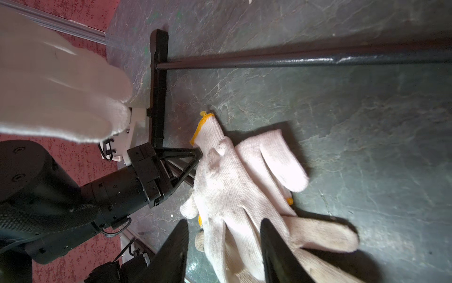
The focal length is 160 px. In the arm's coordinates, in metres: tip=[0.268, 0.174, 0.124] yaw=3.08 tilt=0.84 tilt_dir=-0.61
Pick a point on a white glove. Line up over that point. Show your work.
White glove: at (231, 203)
Where the gripper would land: (286, 187)
Gap right in the picture ≈ -0.050 m
Gap up in the picture ≈ -0.023 m
Picture right, in the arm's axes = (cos(yaw), sin(yaw)) = (cos(3.08), sin(3.08)) = (-0.998, 0.062)
Picture up, in the arm's axes = (-sin(yaw), cos(yaw)) = (-0.062, -0.998)
Move = gap right · picture right + gap up · picture up = -0.050 · (-0.998, 0.062) + (-0.023) · (-0.062, -0.998) = (0.051, 0.020) m
Target = tip + move = (0.268, 0.174) + (0.051, 0.020) = (0.319, 0.194) m
Length of the move = √(0.051² + 0.020²) = 0.055 m
Lined up before moving (within 0.02 m)? 0.055 ≥ 0.02, so no
